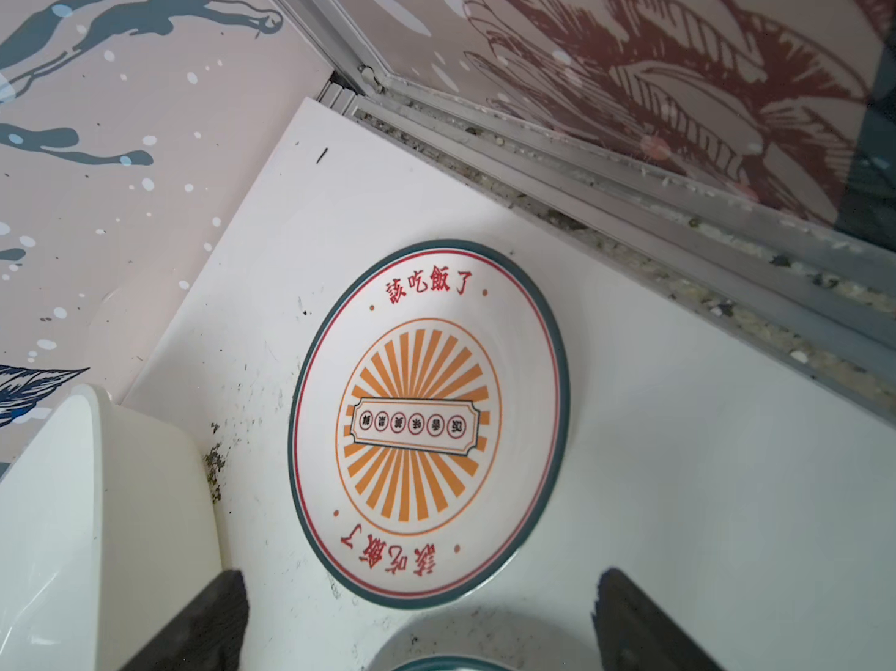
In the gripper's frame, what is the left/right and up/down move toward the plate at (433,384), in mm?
right: 9 millimetres, then down: 30 millimetres
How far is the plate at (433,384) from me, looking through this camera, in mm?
229 millimetres
